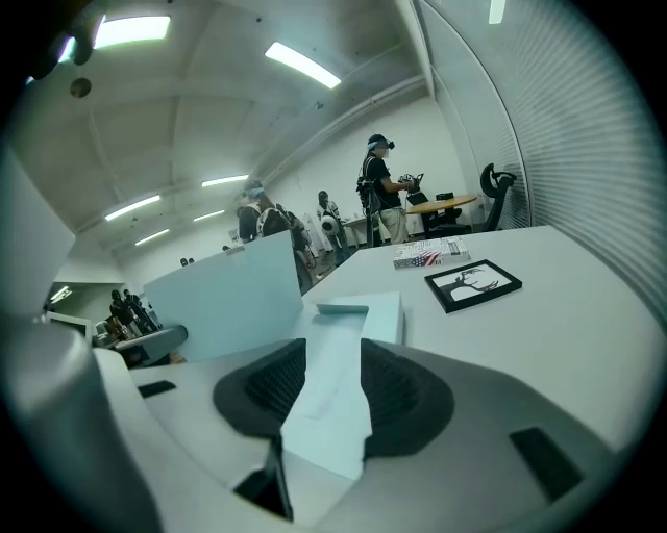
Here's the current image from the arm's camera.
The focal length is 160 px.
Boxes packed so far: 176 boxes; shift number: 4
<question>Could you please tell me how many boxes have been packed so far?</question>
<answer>176 boxes</answer>
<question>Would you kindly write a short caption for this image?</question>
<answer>A gripper holds a pale open box at a white table while people stand in the room behind.</answer>
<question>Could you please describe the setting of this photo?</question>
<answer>It is an indoor room with white walls, bright ceiling lights and several people in the background.</answer>
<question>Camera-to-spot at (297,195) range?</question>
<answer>4.40 m</answer>
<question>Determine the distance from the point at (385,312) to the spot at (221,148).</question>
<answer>4.54 m</answer>
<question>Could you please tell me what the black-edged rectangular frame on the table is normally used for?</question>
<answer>Displaying a picture</answer>
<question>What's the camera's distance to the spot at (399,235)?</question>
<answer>1.59 m</answer>
